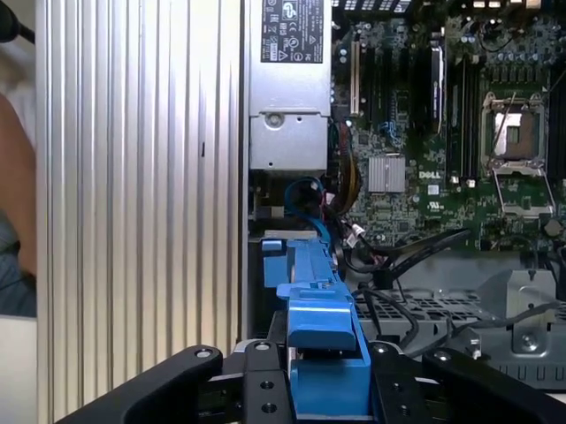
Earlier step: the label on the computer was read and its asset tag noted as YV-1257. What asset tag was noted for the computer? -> YV-1257
Is it the case that point x=268, y=193 lies farther from the camera than point x=61, y=362? -> no
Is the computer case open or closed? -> The computer case is open, with its insides showing.
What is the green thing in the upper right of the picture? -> A computer motherboard
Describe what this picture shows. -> A black gripper is by a blue plastic part inside an opened computer, with a green circuit board and cables on the right and a ridged silvery surface on the left.
Need the farther of the point at x=321, y=341 and point x=77, y=40 from the camera. Use a full sentence. -> Comparing point x=77, y=40 and the point at x=321, y=341, the more distant object is point x=77, y=40.
